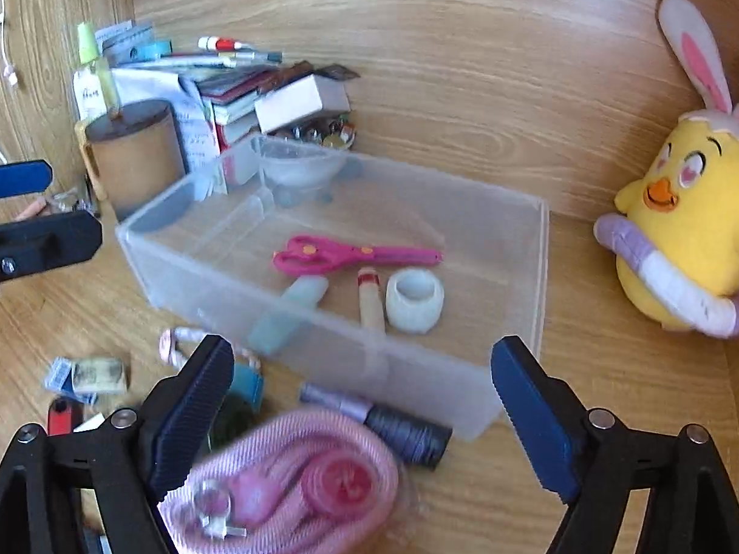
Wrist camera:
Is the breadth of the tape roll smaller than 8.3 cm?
Yep
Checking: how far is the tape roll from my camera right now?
25.4 cm
